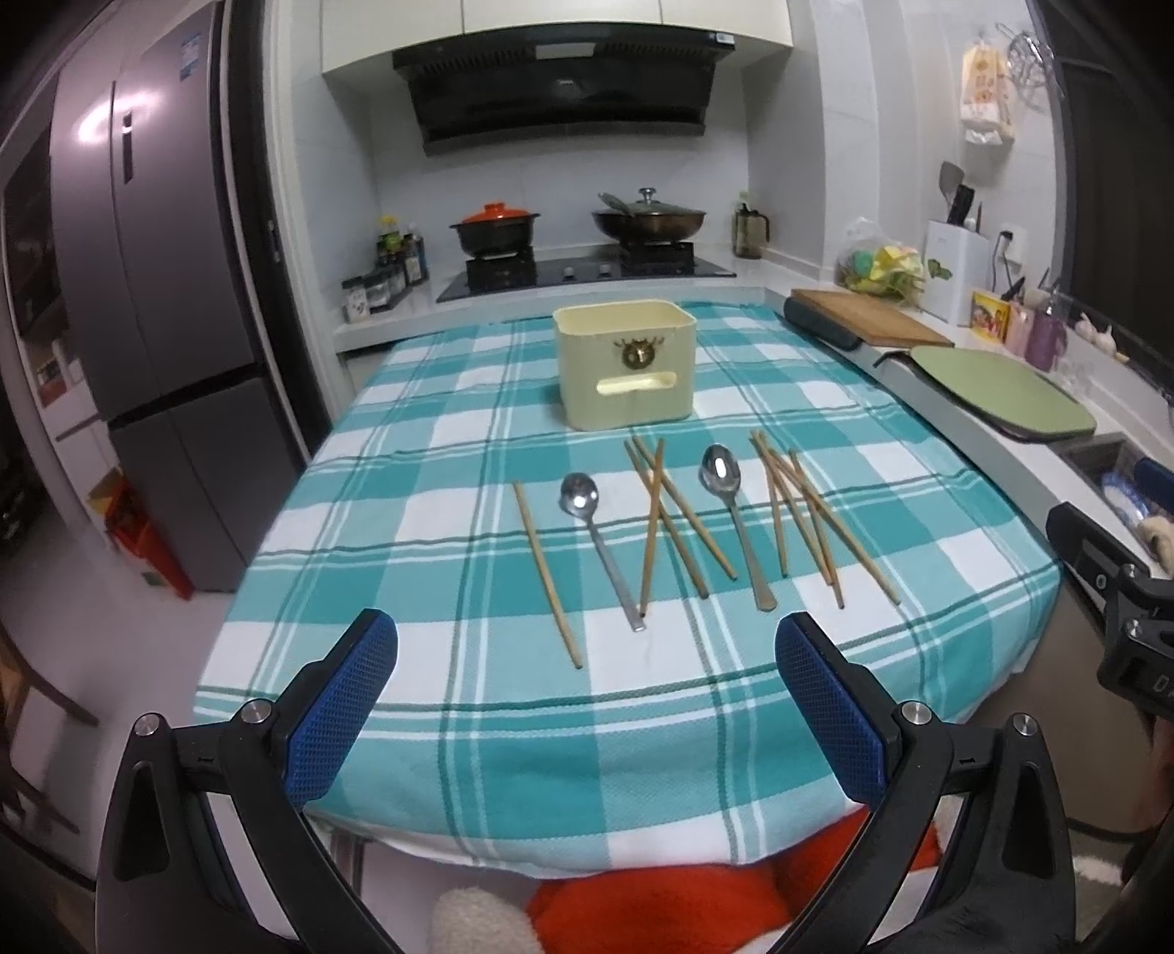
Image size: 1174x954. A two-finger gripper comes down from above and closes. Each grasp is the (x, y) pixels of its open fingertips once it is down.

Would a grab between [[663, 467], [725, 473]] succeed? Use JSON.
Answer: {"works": false, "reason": "finger_hits_object"}

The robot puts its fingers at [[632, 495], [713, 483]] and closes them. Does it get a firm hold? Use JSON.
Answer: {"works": false, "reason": "finger_hits_object"}

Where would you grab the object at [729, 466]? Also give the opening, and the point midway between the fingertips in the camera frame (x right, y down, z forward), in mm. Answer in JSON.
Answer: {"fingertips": [[693, 476], [746, 473]], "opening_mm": 57, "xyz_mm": [139, -12, 445]}

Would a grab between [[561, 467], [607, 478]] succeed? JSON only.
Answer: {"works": false, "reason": "misses"}

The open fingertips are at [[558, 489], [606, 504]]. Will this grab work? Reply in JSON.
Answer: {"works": true}

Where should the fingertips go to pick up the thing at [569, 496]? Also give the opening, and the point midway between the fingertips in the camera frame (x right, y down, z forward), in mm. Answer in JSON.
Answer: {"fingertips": [[551, 501], [608, 495]], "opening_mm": 54, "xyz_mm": [-4, 12, 431]}

